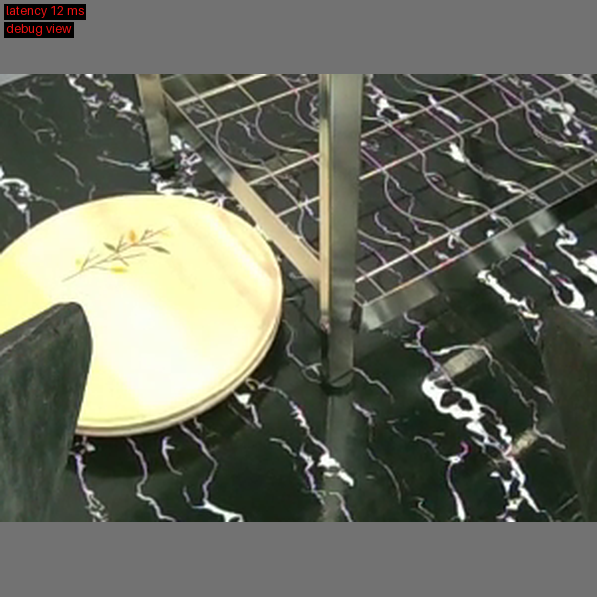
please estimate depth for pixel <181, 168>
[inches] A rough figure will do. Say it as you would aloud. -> Twenty-six inches.
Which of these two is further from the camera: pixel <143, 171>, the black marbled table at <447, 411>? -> Pixel <143, 171>.
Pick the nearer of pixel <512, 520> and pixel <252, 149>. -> Pixel <512, 520>.
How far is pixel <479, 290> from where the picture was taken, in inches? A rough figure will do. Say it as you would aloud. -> Twenty-three inches.
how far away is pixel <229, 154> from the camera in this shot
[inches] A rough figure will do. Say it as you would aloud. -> Twenty-seven inches.
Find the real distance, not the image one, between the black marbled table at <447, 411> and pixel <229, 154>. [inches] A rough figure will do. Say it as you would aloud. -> Twelve inches.
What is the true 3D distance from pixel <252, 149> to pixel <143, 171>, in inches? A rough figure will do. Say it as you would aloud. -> Four inches.
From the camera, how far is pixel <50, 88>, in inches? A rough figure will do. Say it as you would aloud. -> Twenty-nine inches.
